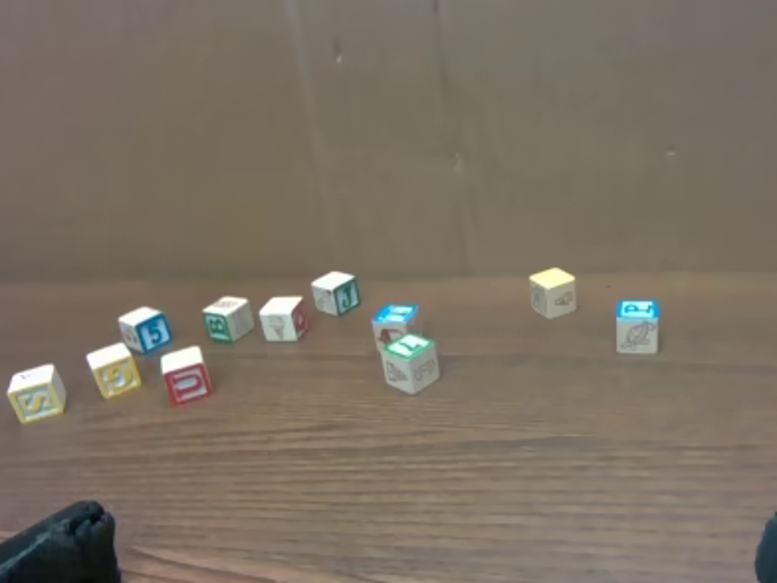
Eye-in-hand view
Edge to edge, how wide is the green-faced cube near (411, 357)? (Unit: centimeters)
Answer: 3.8cm.
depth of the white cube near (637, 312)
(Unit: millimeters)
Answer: 469mm.
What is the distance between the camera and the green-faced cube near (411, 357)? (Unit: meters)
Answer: 0.458m.
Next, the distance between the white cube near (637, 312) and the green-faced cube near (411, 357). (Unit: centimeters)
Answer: 16.7cm.
